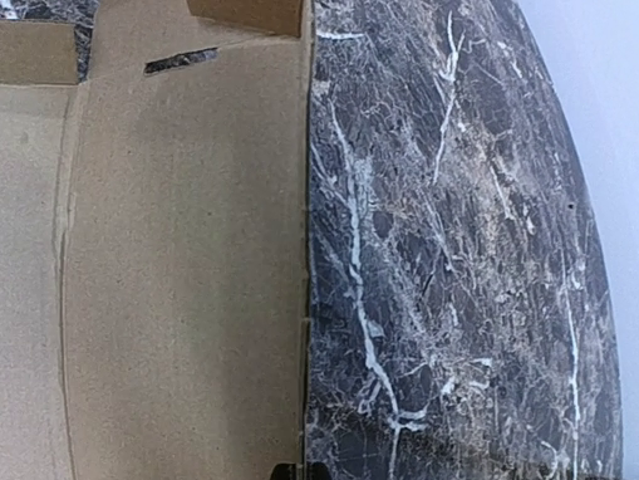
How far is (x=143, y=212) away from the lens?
141 millimetres

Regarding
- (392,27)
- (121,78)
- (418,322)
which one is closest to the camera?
(121,78)

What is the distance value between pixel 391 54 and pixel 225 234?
0.20 metres

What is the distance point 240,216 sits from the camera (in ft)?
0.44

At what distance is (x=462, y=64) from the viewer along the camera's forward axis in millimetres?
317

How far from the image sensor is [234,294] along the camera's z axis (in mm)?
131

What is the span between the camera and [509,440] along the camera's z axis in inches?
11.51

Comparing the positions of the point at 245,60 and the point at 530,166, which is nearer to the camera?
the point at 245,60

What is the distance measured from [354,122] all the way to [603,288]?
0.39m

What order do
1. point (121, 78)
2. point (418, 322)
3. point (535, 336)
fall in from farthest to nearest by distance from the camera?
point (535, 336)
point (418, 322)
point (121, 78)

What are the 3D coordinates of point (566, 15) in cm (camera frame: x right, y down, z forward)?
(28.9, -26.3, 40.0)

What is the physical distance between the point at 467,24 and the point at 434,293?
24.3cm

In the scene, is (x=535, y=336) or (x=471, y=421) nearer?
(x=471, y=421)

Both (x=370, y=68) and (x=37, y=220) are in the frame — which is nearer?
(x=37, y=220)

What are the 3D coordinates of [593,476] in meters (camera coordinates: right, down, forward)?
(0.340, 0.282, 0.397)

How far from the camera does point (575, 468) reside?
1.199 ft

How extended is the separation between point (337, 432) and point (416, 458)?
6.7 centimetres

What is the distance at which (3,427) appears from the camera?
0.13 m

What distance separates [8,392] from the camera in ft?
0.42

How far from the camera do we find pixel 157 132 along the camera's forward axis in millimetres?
144

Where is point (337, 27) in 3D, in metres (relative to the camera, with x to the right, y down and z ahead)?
(0.012, -0.133, 0.246)

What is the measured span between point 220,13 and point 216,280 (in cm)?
9.7
